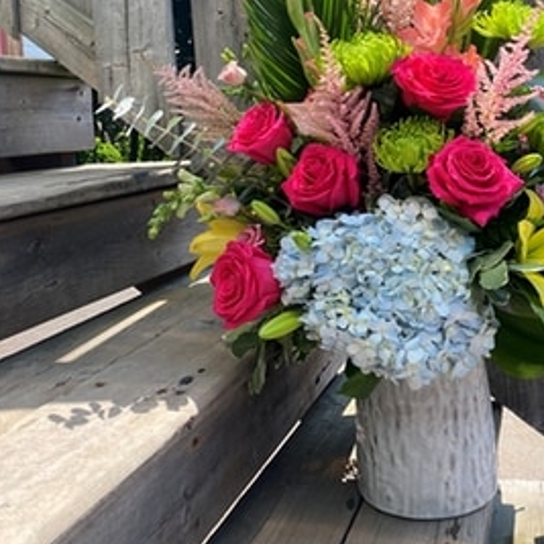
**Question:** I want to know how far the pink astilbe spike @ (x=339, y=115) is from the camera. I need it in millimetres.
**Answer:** 1169

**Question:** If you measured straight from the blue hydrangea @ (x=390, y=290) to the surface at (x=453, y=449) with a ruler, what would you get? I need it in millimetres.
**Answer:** 221

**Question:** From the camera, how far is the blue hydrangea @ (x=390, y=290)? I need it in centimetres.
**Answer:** 112.7

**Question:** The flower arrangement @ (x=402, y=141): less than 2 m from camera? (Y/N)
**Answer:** Y

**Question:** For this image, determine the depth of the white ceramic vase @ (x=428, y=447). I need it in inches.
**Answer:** 48.9

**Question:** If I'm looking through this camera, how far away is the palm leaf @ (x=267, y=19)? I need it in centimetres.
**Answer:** 125.1

